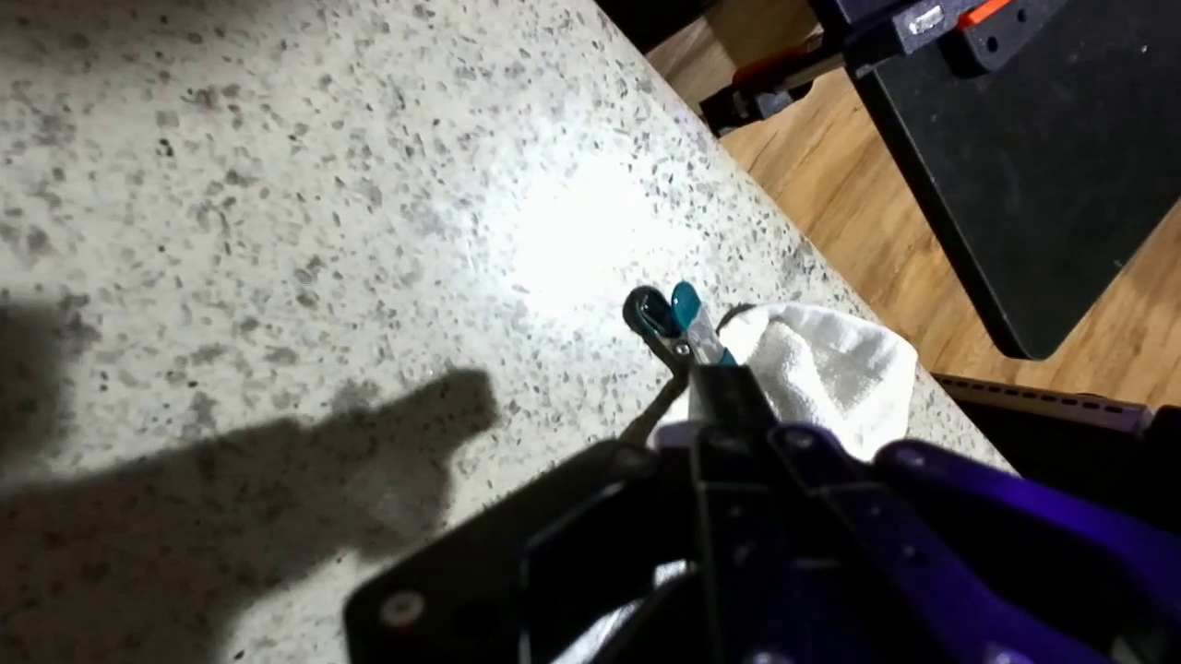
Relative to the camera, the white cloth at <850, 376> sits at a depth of 27.1 cm.
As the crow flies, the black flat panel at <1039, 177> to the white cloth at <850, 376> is 18.9 cm.
